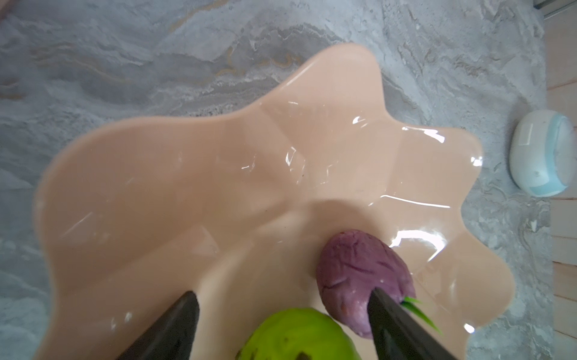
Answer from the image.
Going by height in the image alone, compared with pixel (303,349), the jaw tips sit higher.
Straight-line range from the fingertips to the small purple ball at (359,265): 49 mm.
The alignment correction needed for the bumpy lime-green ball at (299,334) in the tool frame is 9 mm to the right and 18 mm down.
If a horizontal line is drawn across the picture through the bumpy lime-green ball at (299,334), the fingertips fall above it.
